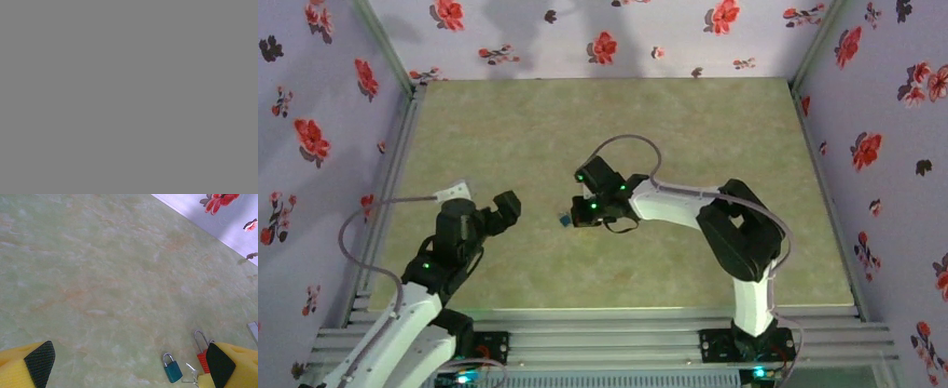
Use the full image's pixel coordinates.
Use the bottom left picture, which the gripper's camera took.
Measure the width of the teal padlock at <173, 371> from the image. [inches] 1.0 inches
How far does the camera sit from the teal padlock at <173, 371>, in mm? 248 millimeters
